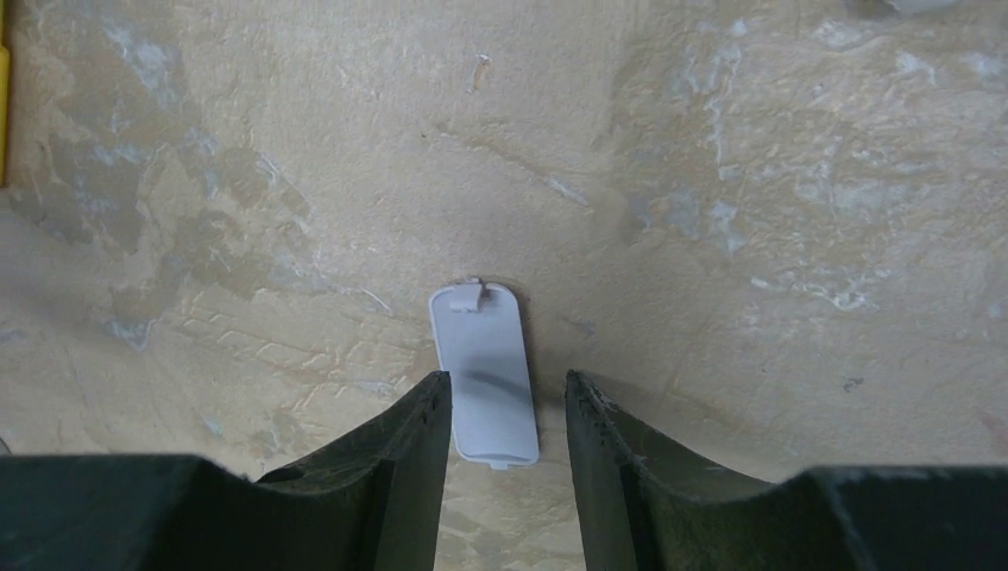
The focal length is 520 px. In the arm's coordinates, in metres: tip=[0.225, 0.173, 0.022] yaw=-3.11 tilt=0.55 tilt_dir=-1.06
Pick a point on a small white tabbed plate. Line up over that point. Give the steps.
Small white tabbed plate: pixel (473, 308)
Where the gripper would land: (515, 370)
Gap right in the picture ~ -0.012 m
Gap up in the picture ~ 0.020 m
Picture right, in the arm's axes = (cos(yaw), sin(yaw)) = (cos(-3.11), sin(-3.11)) = (-1.000, -0.032)
Picture up, in the arm's axes = (-sin(yaw), cos(yaw)) = (0.032, -1.000)
Move = gap right * picture right + gap up * picture up = -0.012 * (-1.000, -0.032) + 0.020 * (0.032, -1.000) = (0.013, -0.020) m
New position = tip + move = (0.225, 0.173) + (0.013, -0.020) = (0.238, 0.153) m
Distance to move = sqrt(0.013**2 + (-0.020)**2) = 0.024 m
Lined up before moving (within 0.02 m)? 0.024 >= 0.02, so no
